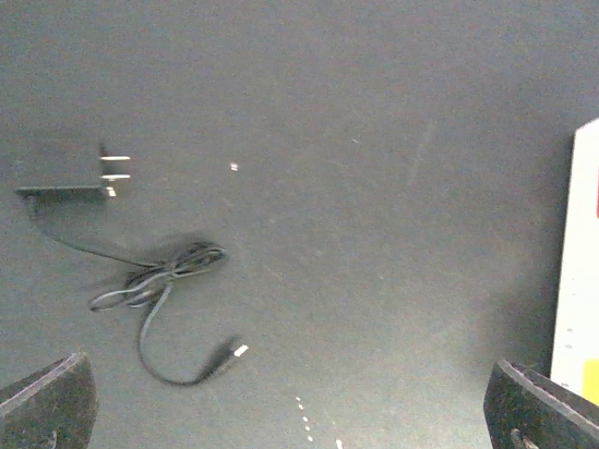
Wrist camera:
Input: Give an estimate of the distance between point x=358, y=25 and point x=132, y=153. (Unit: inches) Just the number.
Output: 8.6
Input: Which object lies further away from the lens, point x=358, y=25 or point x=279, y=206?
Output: point x=358, y=25
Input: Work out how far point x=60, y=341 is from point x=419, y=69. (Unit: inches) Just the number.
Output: 13.6
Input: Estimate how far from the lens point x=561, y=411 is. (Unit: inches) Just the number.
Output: 2.8
